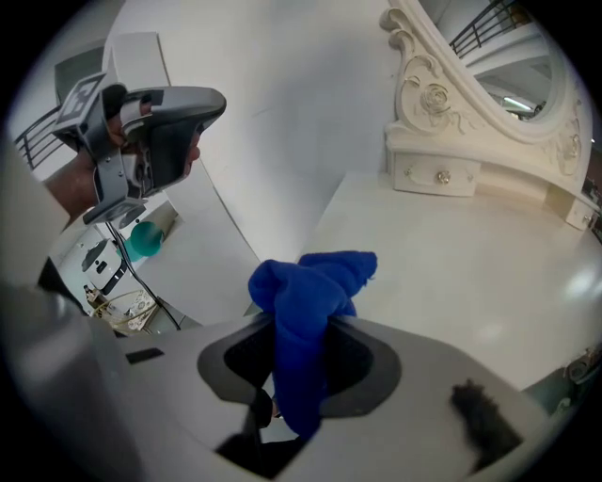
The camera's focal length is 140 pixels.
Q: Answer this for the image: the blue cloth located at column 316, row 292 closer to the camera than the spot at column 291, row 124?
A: yes
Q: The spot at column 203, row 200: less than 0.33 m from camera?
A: no
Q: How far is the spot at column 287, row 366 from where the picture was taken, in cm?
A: The spot at column 287, row 366 appears at a camera distance of 7.7 cm.
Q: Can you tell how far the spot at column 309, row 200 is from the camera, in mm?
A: The estimated depth of the spot at column 309, row 200 from the camera is 527 mm.
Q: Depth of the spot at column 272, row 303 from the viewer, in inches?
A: Seen from the camera, the spot at column 272, row 303 lies at a depth of 3.8 in.
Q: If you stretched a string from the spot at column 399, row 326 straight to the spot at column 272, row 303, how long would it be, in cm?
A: The vector from the spot at column 399, row 326 to the spot at column 272, row 303 has a length of 10.4 cm.
